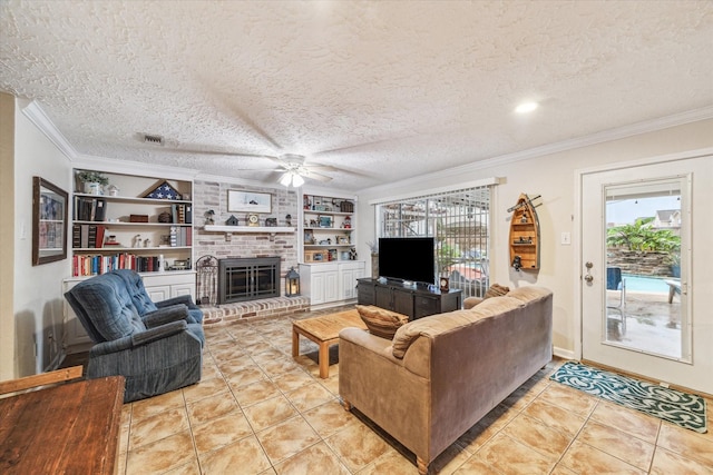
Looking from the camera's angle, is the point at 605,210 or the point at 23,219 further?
the point at 605,210

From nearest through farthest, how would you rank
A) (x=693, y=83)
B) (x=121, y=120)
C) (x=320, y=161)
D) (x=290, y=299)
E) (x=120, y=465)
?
(x=120, y=465)
(x=693, y=83)
(x=121, y=120)
(x=320, y=161)
(x=290, y=299)

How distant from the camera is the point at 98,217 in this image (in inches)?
150

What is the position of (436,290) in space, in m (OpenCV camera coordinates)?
(1.09, 0.73, 3.95)

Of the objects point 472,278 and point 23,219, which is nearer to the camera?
point 23,219

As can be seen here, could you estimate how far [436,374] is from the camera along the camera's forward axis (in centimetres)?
158

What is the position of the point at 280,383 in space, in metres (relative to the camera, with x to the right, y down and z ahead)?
(-0.70, 1.34, 2.66)

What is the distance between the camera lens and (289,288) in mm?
5465

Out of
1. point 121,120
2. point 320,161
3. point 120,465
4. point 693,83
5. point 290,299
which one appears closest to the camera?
point 120,465

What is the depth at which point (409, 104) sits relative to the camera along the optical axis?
2.29m

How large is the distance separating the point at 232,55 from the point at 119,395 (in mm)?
1793

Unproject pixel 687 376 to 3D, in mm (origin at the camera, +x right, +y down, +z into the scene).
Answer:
(2844, 1195, 2486)

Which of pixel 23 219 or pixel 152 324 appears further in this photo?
pixel 152 324

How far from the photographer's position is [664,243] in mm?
2621

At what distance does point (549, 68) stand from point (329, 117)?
5.27 feet

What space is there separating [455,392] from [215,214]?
4.48 meters

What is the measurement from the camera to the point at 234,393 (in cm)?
249

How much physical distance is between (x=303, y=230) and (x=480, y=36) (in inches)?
182

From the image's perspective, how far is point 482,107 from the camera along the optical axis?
92.7 inches

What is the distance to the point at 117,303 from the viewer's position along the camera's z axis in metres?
2.45

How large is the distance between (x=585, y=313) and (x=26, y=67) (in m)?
4.99

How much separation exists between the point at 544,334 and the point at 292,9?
3.12 metres

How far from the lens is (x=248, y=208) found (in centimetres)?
516
